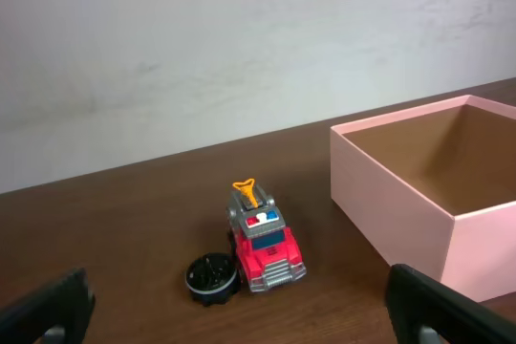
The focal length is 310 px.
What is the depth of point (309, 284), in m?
0.302
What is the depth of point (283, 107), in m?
0.630
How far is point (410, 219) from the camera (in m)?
0.250
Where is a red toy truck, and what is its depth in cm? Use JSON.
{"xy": [263, 242], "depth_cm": 28.6}
